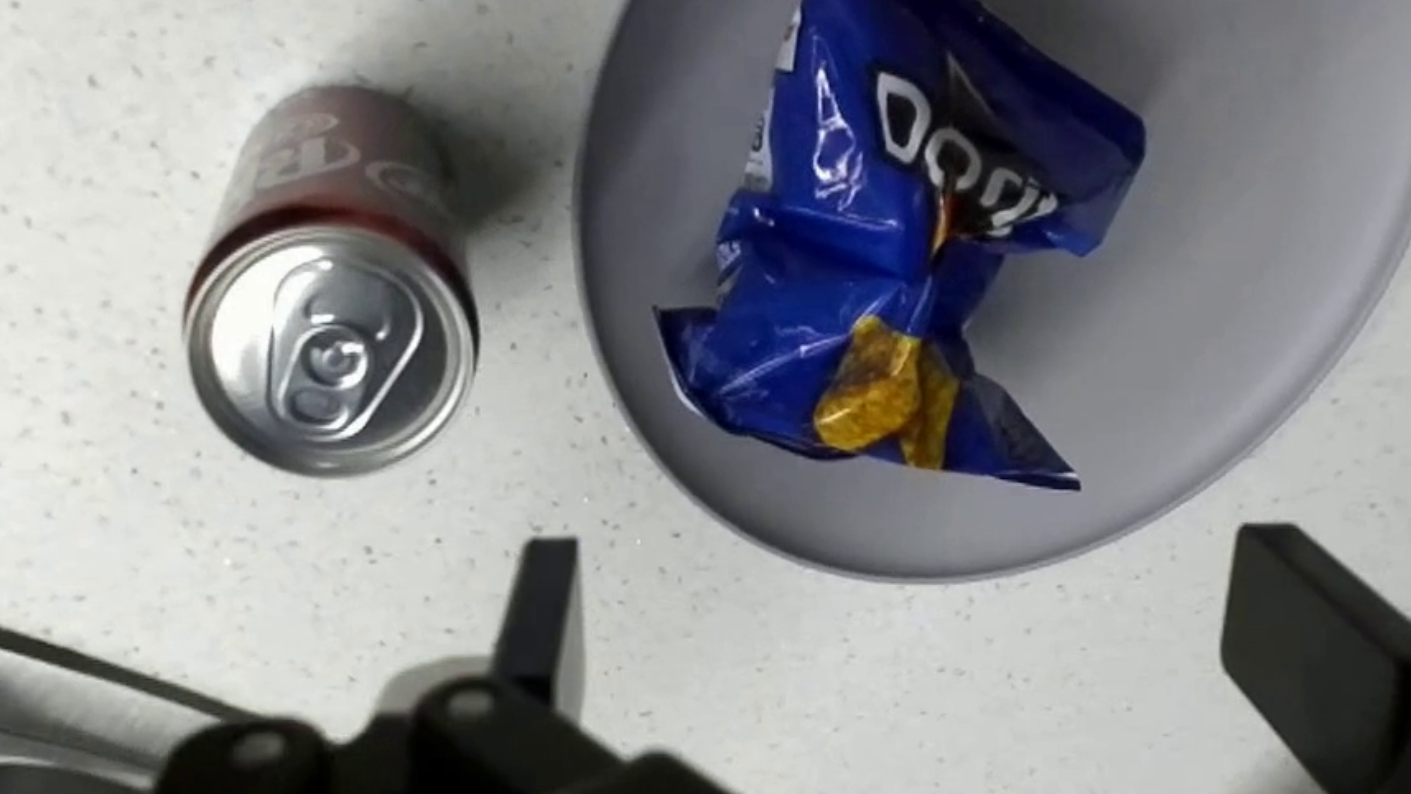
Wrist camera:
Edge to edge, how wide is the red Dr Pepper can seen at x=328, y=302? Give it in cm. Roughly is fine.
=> I'd say 5 centimeters.
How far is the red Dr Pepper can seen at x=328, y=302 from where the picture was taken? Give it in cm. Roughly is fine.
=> Approximately 23 centimeters.
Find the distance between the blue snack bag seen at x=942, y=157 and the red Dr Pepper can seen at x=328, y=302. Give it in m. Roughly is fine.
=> Around 0.14 meters, point to point.
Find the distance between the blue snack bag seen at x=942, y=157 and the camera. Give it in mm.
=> Approximately 273 millimeters.
